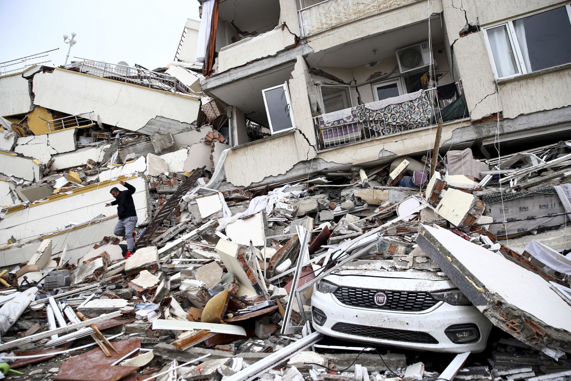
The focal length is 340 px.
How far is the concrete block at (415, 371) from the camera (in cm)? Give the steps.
Edges: (405, 371), (424, 371)
Real span ≈ 17.9 cm
Span in pixels = 424 - 405 = 19 px
Distance = focal length * real span / span in pixels = 340 * 17.9 / 19 = 320.3 cm
